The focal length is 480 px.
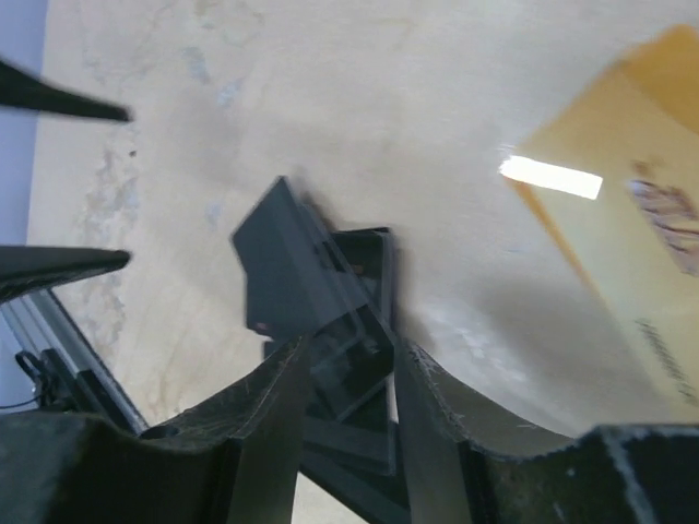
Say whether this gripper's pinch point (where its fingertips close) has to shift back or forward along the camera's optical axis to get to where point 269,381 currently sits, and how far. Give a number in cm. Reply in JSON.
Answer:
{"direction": "back", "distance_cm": 4.8}

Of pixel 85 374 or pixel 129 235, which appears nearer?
pixel 129 235

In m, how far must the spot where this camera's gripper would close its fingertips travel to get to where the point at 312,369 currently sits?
0.074

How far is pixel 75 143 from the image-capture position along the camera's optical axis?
429mm

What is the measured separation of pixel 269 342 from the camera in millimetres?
254

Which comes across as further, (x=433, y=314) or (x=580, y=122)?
(x=433, y=314)

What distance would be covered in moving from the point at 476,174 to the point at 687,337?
85 millimetres

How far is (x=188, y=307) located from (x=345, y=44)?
0.628 ft

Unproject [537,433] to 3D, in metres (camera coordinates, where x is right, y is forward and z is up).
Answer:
(0.030, 0.073, -0.027)

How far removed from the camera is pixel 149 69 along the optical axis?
13.08 inches

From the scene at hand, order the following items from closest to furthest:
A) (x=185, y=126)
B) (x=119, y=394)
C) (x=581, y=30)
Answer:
(x=581, y=30) → (x=185, y=126) → (x=119, y=394)

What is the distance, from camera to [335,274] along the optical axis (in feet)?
0.674

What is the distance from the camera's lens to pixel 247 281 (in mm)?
246

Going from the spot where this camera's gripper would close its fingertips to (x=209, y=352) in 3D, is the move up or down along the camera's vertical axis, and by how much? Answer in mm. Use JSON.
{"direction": "down", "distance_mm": 28}

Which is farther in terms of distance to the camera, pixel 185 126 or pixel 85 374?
pixel 85 374

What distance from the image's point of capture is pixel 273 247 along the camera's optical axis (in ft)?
0.755

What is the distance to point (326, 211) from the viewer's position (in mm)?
225

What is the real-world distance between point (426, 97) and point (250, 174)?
114 millimetres

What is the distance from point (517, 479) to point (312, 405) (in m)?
0.199

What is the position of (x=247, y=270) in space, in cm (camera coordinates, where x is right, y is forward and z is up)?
(-5.3, 24.6, -0.4)

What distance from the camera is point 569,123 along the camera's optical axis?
13.9cm

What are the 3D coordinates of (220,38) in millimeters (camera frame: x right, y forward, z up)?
(-75, 275, 129)

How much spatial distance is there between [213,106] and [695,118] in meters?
0.242

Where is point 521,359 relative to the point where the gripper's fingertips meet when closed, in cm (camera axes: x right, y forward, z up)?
(6.1, 1.7, -0.6)

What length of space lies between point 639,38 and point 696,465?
14.7cm

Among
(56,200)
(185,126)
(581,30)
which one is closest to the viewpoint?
(581,30)

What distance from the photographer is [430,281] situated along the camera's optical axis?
188 mm
